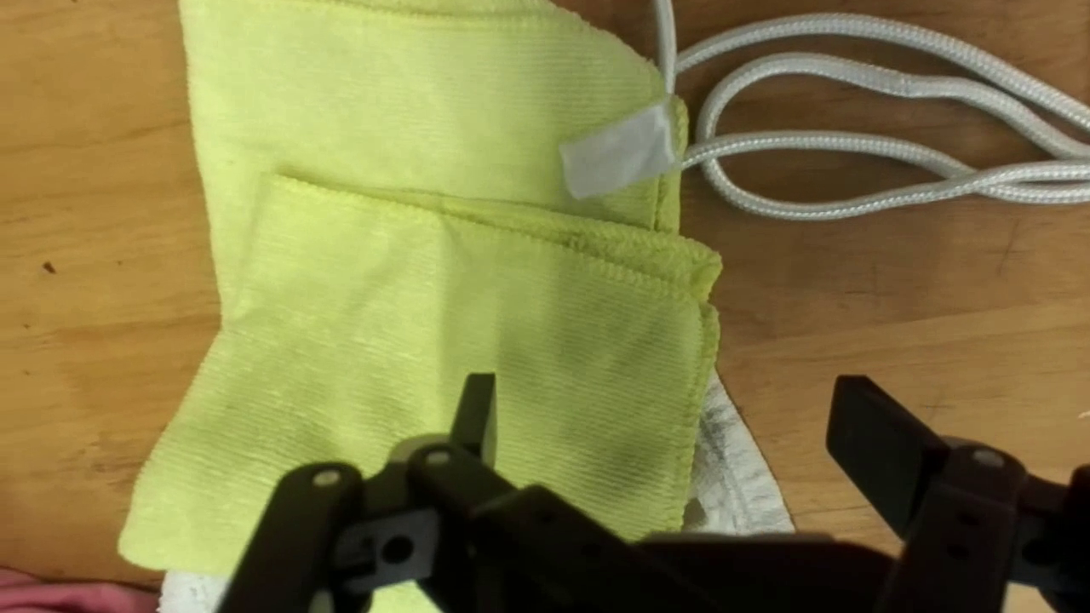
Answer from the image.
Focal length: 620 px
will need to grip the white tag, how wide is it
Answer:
0.018m
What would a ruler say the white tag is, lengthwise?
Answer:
0.033m
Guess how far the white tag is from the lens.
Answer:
0.184m
